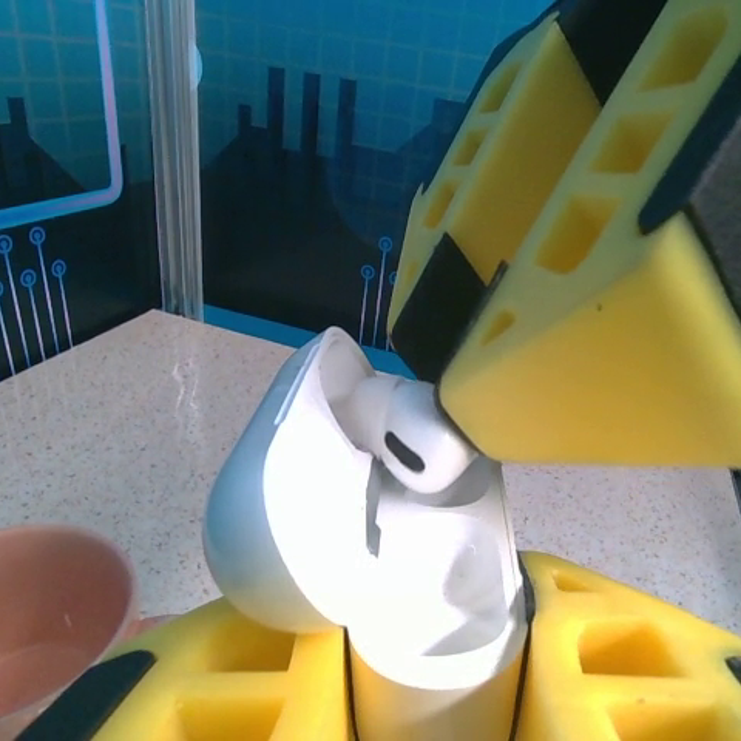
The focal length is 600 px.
Along the image's vertical axis, the white earbud seen at (392, 420) is displaced from the pink cup seen at (33, 601) in this direction: up.
the pink cup seen at (33, 601) is the destination; in depth from the camera, the white earbud seen at (392, 420) goes farther
To place the pink cup seen at (33, 601) at the white earbud seen at (392, 420), the robot would have to move it horizontally to the right in the image.
